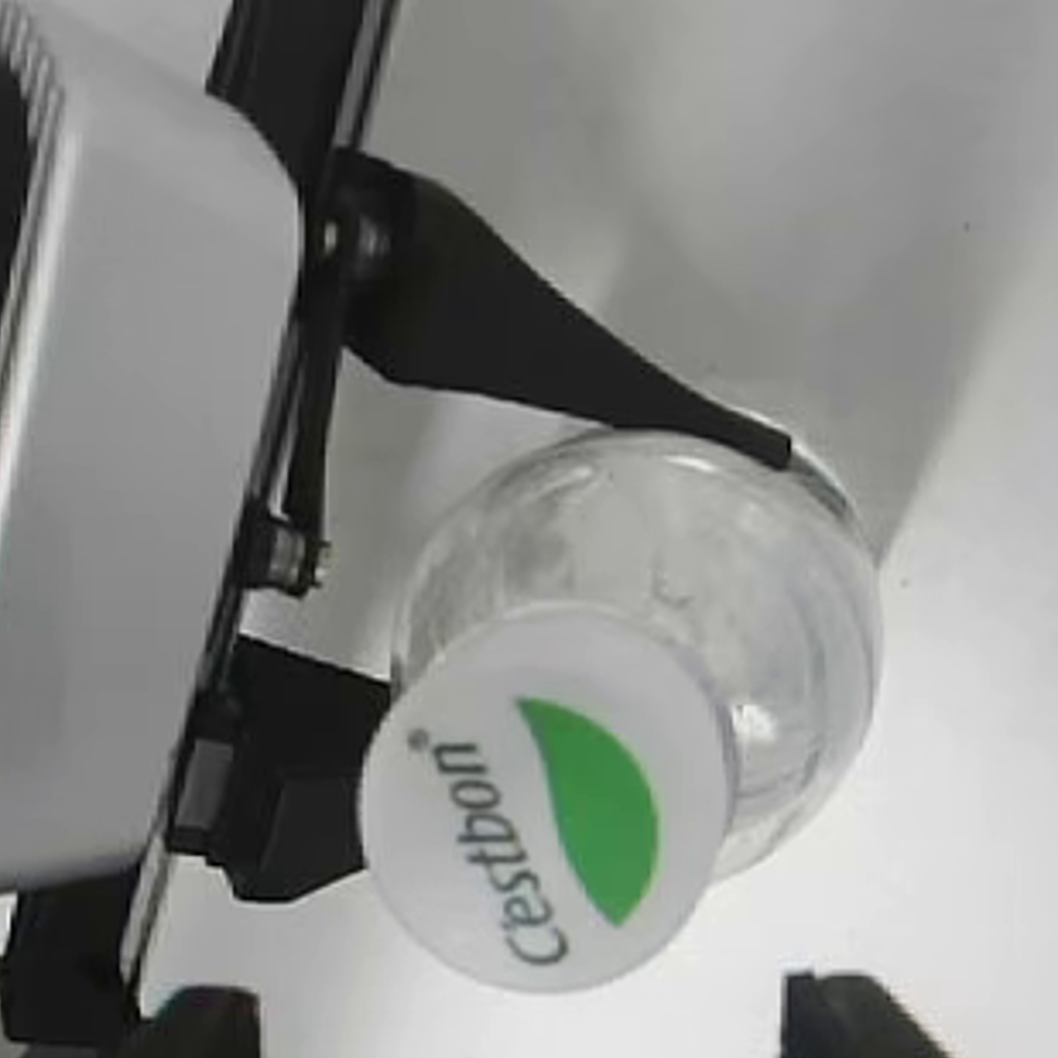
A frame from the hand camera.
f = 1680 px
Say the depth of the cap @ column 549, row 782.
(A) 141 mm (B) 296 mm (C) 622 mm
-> (A)
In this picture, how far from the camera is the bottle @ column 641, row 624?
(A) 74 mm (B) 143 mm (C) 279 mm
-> (B)
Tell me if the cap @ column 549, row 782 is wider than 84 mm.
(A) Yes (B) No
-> (B)
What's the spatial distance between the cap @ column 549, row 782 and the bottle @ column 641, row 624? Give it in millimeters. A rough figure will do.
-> 16 mm
